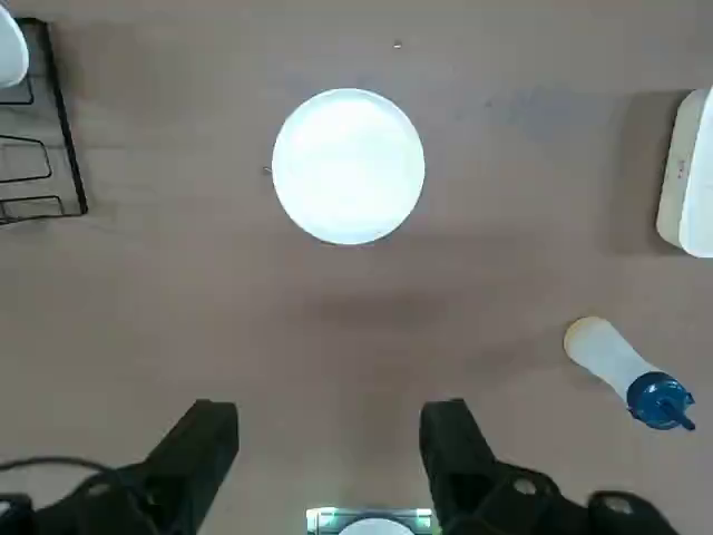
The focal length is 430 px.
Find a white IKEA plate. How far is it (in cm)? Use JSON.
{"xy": [348, 165], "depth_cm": 53.4}
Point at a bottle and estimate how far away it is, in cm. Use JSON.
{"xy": [614, 360], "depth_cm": 49.4}
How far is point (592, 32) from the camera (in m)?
0.494
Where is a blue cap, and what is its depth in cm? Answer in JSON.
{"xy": [660, 400], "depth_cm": 43.8}
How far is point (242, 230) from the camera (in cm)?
56.2
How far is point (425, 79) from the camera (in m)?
0.511
